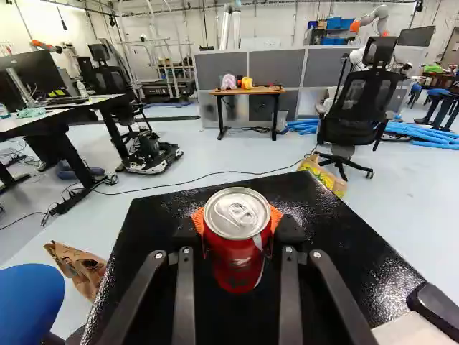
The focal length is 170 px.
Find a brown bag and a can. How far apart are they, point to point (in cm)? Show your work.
Brown bag: pixel (79, 265), depth: about 82.1 cm
Can: pixel (237, 233), depth: about 12.4 cm
Gap in the image plane: about 85.4 cm
Depth gap = 82.1 - 12.4 = 69.7 cm
Total distance = sqrt(gap in the image plane^2 + depth gap^2) = sqrt(85.4^2 + 69.7^2) = 110.2 cm
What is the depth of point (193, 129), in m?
3.21
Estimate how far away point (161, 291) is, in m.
0.12
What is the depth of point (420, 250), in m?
1.10
